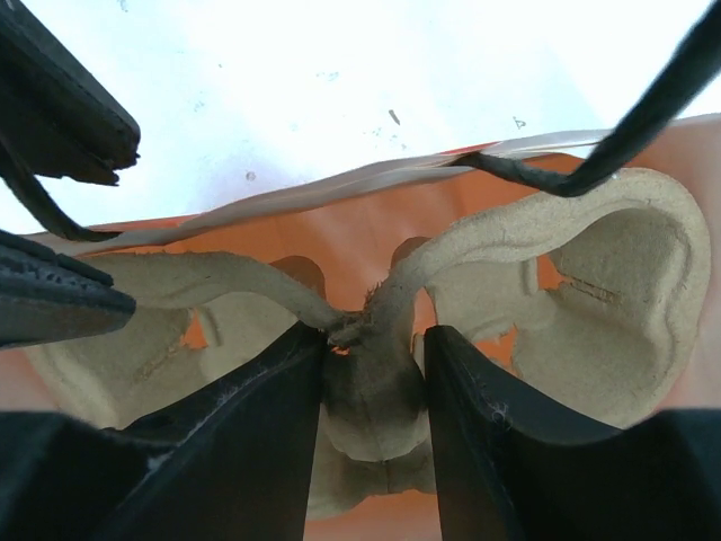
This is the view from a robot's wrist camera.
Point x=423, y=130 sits 35.1cm from the camera.
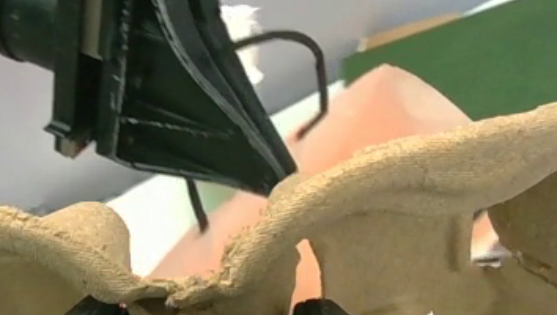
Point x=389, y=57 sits 80.1cm from the camera.
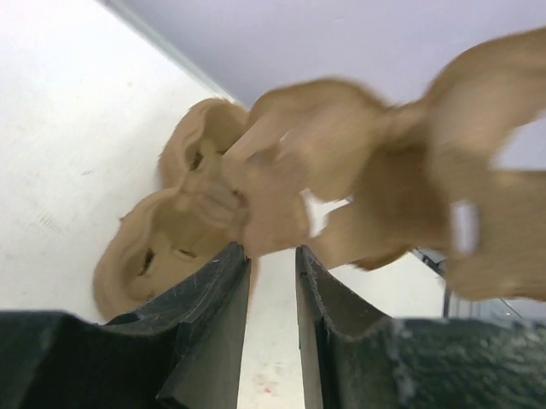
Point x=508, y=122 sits 10.8cm from the camera.
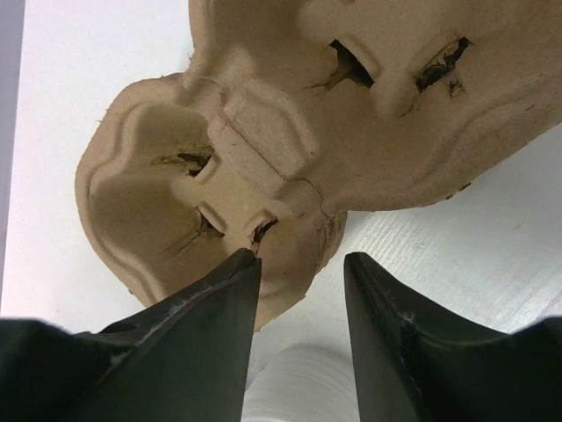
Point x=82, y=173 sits 17.0cm from the camera.
